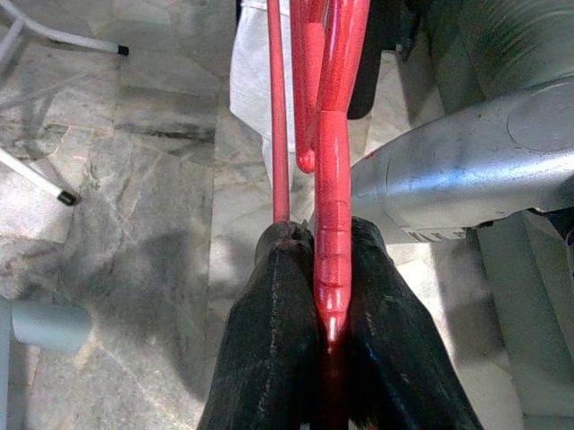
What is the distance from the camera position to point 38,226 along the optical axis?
2.653 ft

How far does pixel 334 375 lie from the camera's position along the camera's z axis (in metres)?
0.062

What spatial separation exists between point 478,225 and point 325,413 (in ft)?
0.928

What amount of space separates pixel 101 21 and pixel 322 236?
133.3 cm

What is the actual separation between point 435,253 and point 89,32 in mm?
1184

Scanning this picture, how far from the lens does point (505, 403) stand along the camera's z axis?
2.707 feet

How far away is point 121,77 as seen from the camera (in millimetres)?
1016

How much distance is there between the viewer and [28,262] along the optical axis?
77.3 cm

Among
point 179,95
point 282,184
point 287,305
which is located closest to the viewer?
point 287,305

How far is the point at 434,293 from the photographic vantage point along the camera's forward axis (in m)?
0.897

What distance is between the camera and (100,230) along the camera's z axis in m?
0.822

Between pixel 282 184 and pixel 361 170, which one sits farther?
pixel 361 170

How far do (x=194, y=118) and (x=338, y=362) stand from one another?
100.9 centimetres

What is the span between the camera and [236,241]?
85.5 cm

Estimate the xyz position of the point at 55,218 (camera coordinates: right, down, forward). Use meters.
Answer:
(-0.533, 0.005, 0.820)

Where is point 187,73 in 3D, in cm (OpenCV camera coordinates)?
(-29.7, -41.9, 106.0)

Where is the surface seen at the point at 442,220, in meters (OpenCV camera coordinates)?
(0.127, 0.004, 0.297)

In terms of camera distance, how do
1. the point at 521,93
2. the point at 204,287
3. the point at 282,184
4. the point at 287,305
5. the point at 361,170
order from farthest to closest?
1. the point at 204,287
2. the point at 361,170
3. the point at 521,93
4. the point at 282,184
5. the point at 287,305

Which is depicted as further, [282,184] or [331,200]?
[282,184]

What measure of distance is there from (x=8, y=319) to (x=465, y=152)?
58.7cm

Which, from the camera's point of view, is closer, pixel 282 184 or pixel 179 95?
pixel 282 184

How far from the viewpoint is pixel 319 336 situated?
6.3cm

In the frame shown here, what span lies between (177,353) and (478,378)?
683mm
